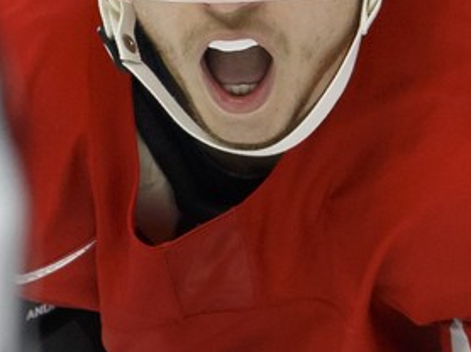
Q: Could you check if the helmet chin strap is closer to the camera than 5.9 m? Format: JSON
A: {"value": true}
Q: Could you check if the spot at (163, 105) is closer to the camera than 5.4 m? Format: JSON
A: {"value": true}
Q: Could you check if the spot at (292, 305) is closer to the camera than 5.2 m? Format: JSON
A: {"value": true}
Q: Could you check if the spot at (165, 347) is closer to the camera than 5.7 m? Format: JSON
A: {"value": true}
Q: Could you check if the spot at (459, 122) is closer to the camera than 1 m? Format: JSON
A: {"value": false}
